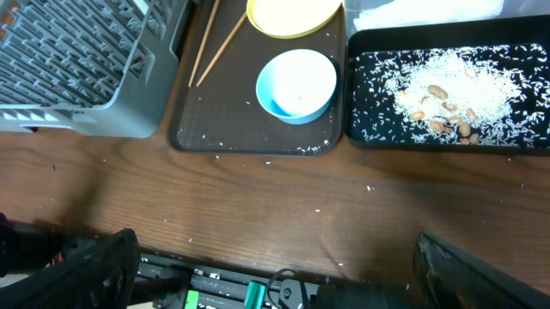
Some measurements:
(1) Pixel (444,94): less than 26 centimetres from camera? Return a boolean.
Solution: False
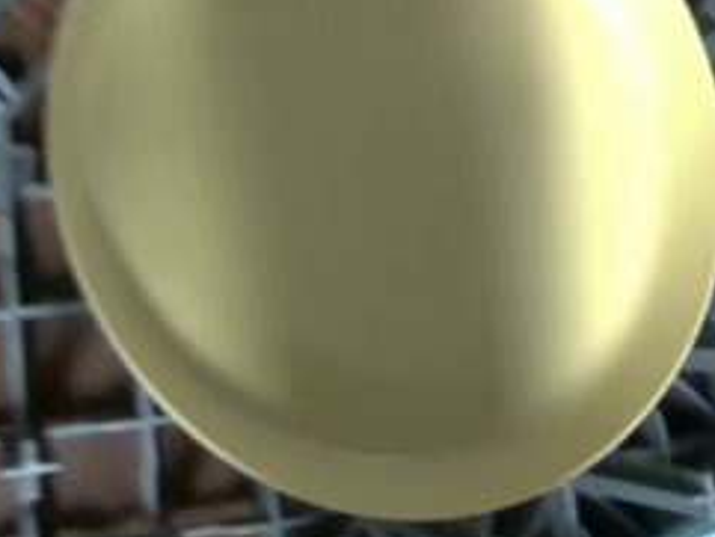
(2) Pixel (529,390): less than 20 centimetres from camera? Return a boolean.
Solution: False
